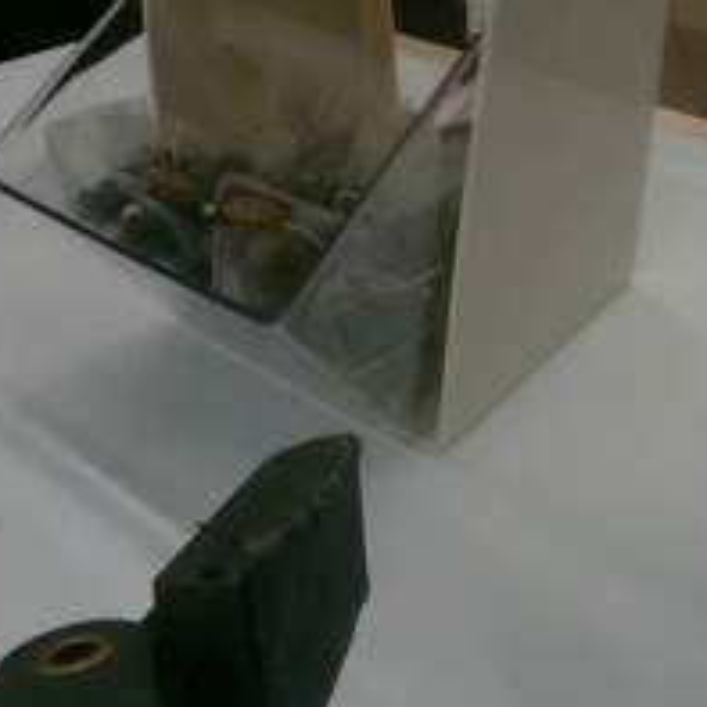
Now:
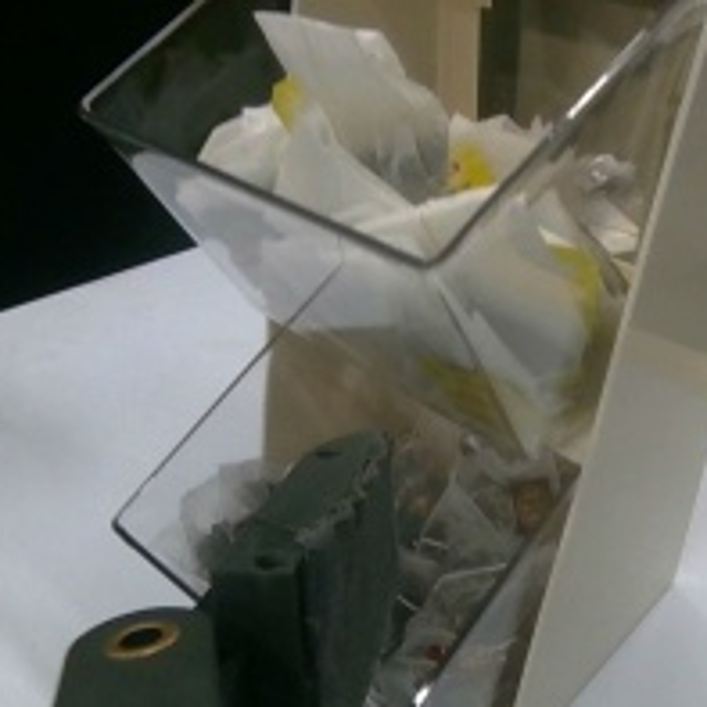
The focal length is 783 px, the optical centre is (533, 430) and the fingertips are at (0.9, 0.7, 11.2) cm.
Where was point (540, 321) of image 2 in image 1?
out of view
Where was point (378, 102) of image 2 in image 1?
out of view
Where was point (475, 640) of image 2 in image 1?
[378, 264]
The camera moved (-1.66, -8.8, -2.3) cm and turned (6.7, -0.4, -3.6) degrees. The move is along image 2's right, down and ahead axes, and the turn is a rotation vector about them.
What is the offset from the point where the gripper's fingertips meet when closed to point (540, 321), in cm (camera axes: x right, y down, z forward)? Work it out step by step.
Match in image 1: out of view, so can't triangulate
Depth ~ 18.9 cm
Right of the camera = (x - centre x) * depth / focal length = (540 - 533) * 18.9 / 783 = 0.2 cm
Down from the camera = (y - centre y) * depth / focal length = (321 - 430) * 18.9 / 783 = -2.6 cm
From the fingertips = (right, down, depth) - fingertips = (0.2, -2.6, 18.9) - (0.9, 0.7, 11.2) = (-0.7, -3.3, 7.7) cm
Would closing now pinch that exact spot? no
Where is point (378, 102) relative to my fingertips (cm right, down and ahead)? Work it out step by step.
Match in image 1: out of view, so can't triangulate
Depth ~ 18.1 cm
Right of the camera = (x - centre x) * depth / focal length = (378 - 533) * 18.1 / 783 = -3.6 cm
Down from the camera = (y - centre y) * depth / focal length = (102 - 430) * 18.1 / 783 = -7.6 cm
From the fingertips = (right, down, depth) - fingertips = (-3.6, -7.6, 18.1) - (0.9, 0.7, 11.2) = (-4.5, -8.3, 6.9) cm
Would closing now pinch that exact spot? no
